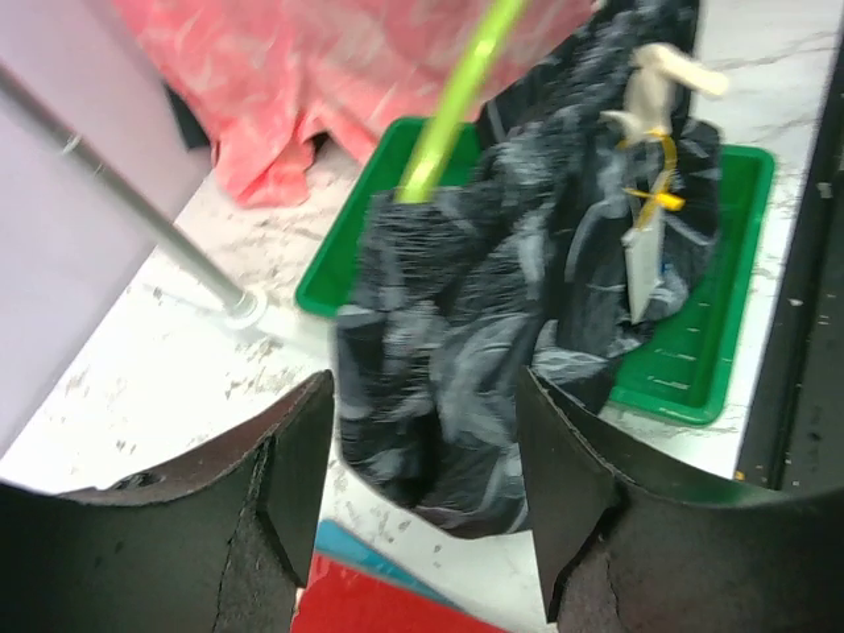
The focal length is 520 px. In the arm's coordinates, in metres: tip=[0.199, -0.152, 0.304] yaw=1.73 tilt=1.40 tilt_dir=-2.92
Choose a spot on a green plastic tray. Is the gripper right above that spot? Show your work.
Green plastic tray: pixel (675, 379)
Going straight down, the gripper lands at: (550, 524)
Offset right in the picture ≈ 0.113 m
Offset up in the picture ≈ 0.104 m
Picture right, in the arm's axes = (cos(yaw), sin(yaw)) = (cos(1.73), sin(1.73)) = (-0.159, 0.987)
Picture up, in the arm's axes = (-sin(yaw), cos(yaw)) = (-0.987, -0.159)
Move = offset right × picture right + offset up × picture up = 0.113 × (-0.159, 0.987) + 0.104 × (-0.987, -0.159) = (-0.121, 0.095) m
Target = tip + move = (0.199, -0.152) + (-0.121, 0.095) = (0.078, -0.057) m
Distance to move = √((-0.121)² + 0.095²) = 0.154 m
Lined up (within 0.02 m)? 0.154 ≥ 0.02, so no
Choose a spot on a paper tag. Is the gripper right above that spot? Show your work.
Paper tag: pixel (642, 243)
Going straight down, the gripper lands at: (550, 524)
Offset right in the picture ≈ 0.093 m
Offset up in the picture ≈ 0.153 m
Picture right, in the arm's axes = (cos(yaw), sin(yaw)) = (cos(1.73), sin(1.73)) = (-0.159, 0.987)
Picture up, in the arm's axes = (-sin(yaw), cos(yaw)) = (-0.987, -0.159)
Move = offset right × picture right + offset up × picture up = 0.093 × (-0.159, 0.987) + 0.153 × (-0.987, -0.159) = (-0.166, 0.067) m
Target = tip + move = (0.199, -0.152) + (-0.166, 0.067) = (0.033, -0.085) m
Distance to move = √((-0.166)² + 0.067²) = 0.179 m
Lined up (within 0.02 m)? 0.179 ≥ 0.02, so no
